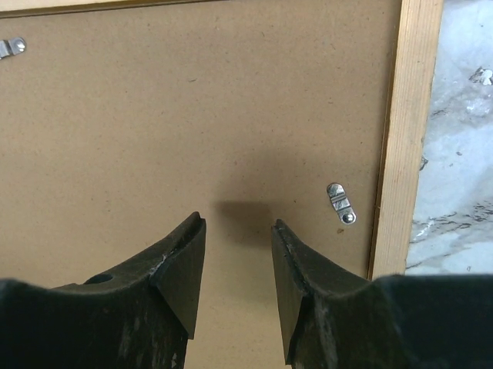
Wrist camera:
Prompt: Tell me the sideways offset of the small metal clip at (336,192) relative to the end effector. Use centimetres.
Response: 4.9 centimetres right

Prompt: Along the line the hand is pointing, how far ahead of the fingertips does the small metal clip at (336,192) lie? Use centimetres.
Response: about 1.3 centimetres

